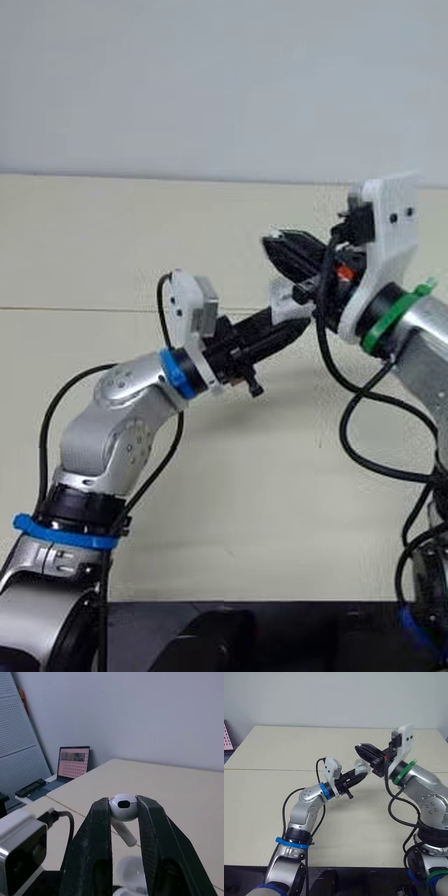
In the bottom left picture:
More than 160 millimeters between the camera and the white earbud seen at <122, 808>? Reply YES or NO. NO
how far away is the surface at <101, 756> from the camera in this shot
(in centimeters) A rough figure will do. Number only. 96
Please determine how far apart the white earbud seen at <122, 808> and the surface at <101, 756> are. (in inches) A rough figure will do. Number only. 35
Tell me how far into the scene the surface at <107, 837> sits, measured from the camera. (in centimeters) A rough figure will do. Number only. 7
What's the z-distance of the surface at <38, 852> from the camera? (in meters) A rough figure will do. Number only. 0.14
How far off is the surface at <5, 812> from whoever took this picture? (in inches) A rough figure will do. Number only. 39
